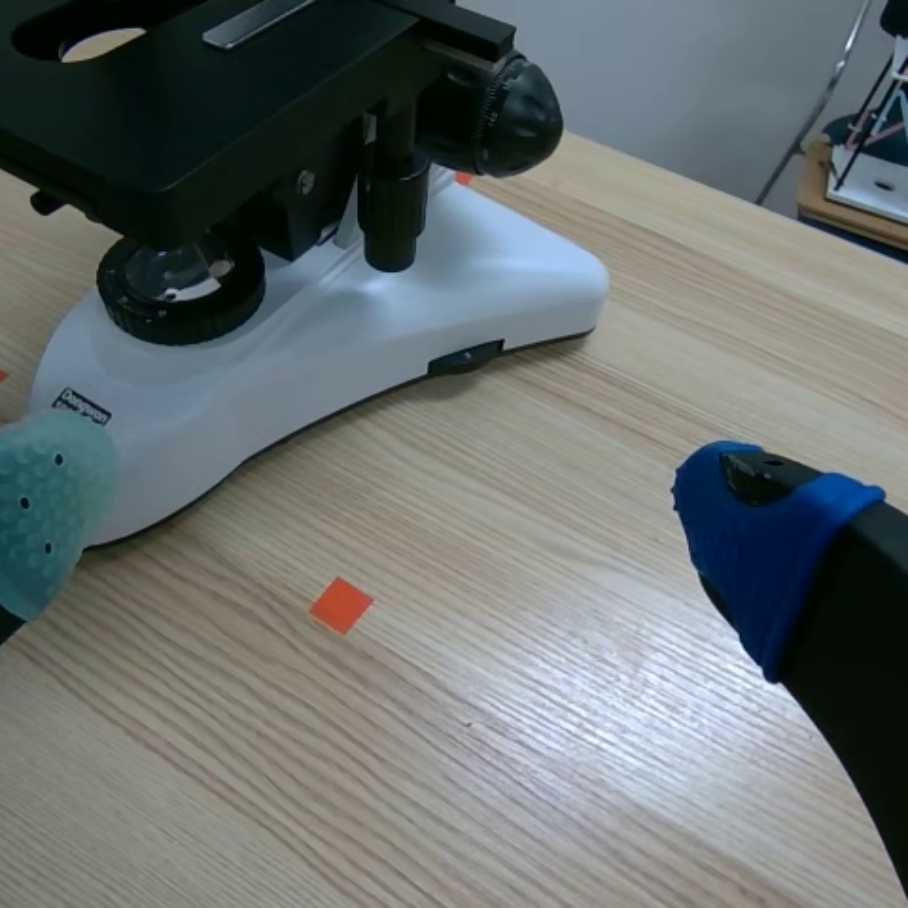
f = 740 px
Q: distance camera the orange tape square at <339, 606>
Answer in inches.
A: Depth: 12 in.
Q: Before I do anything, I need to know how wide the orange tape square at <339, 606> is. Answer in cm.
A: 2 cm or so.
